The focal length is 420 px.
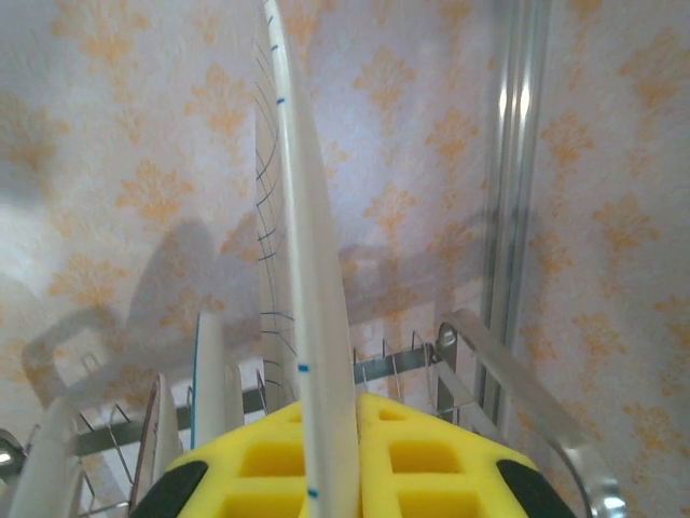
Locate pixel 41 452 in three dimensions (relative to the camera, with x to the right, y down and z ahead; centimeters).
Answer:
(-15.5, 9.9, 21.0)

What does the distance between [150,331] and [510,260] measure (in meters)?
0.391

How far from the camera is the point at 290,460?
0.235 feet

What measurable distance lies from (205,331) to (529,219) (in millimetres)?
379

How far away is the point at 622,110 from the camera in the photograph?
33.7 centimetres

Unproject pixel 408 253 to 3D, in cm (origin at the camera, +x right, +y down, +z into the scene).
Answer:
(6.5, -0.3, 46.9)

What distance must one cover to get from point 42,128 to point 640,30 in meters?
0.442

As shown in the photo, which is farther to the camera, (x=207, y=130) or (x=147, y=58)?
(x=207, y=130)

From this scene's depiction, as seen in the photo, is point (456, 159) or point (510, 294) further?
point (510, 294)

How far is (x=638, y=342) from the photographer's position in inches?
14.96

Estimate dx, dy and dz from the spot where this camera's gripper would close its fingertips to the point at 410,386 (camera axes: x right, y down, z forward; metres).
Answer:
(0.081, 0.141, 0.471)

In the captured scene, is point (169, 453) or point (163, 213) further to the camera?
point (163, 213)

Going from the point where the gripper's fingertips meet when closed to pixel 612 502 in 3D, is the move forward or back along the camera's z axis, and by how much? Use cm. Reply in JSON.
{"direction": "forward", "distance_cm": 13.7}

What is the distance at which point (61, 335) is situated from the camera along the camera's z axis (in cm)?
36.4

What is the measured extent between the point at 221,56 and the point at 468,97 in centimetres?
23.5

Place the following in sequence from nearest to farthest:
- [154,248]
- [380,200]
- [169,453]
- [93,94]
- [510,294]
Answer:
[169,453] → [93,94] → [154,248] → [380,200] → [510,294]

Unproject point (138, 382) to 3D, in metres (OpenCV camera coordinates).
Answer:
(-0.207, 0.125, 0.411)

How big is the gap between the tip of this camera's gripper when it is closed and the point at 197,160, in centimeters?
30.6

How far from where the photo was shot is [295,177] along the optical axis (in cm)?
6.3

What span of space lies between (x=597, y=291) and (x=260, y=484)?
0.433 meters

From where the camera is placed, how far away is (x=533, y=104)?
40.9 centimetres

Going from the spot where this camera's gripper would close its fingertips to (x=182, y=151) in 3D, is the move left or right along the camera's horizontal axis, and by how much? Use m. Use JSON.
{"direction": "left", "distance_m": 0.136}

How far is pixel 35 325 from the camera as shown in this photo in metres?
0.352

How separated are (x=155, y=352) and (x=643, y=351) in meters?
0.454

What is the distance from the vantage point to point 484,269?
20.16 inches

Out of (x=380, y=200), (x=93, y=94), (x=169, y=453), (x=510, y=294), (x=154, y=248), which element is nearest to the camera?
(x=169, y=453)

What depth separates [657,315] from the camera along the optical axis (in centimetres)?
35.7
